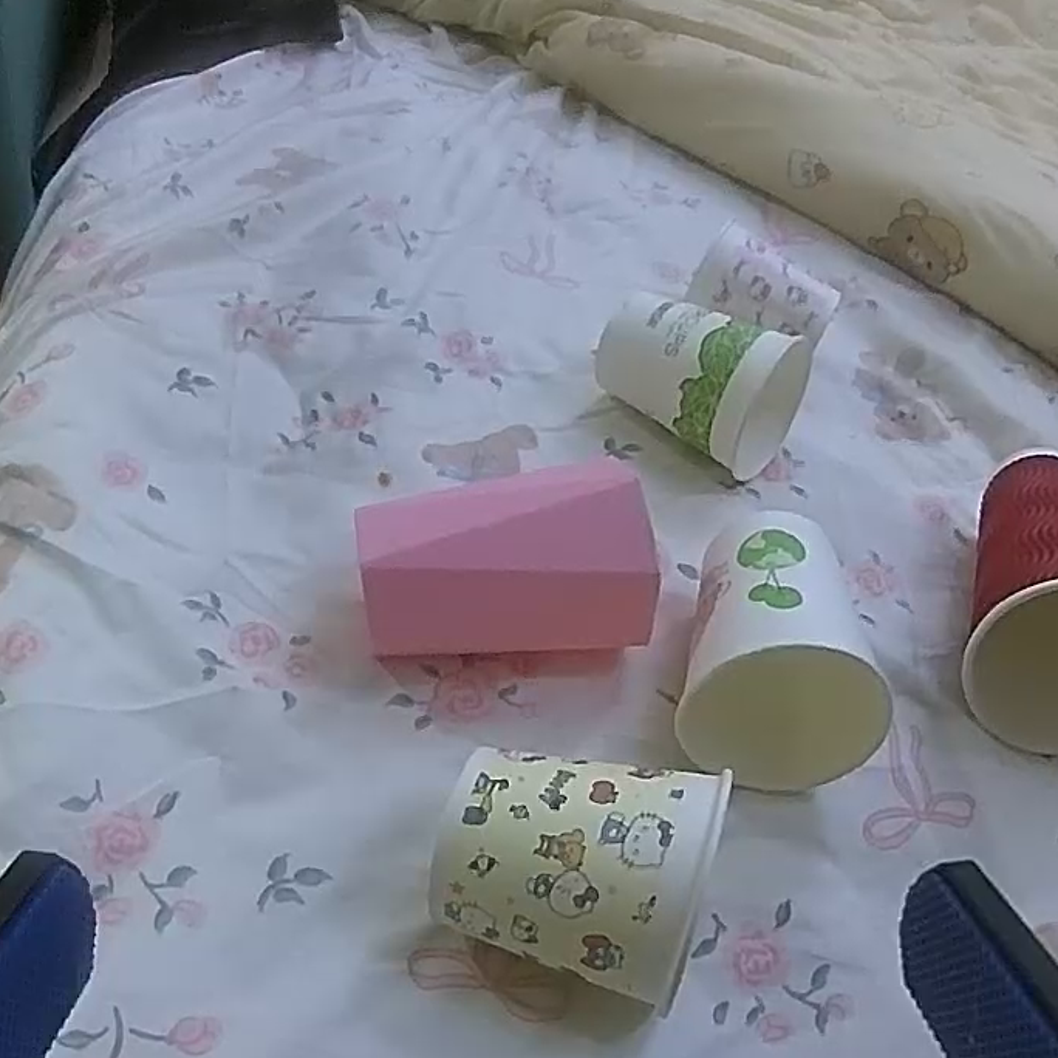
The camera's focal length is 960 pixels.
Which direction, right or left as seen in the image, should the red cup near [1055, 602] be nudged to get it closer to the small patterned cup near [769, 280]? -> left
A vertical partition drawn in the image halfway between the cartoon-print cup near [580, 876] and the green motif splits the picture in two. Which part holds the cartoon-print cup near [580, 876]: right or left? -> left
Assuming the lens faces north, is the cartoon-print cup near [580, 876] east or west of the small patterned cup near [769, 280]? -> west
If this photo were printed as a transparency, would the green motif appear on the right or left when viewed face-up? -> right
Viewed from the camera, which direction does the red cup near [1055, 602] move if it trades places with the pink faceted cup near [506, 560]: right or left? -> left
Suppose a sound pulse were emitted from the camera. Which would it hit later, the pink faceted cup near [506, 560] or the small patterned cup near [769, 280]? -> the small patterned cup
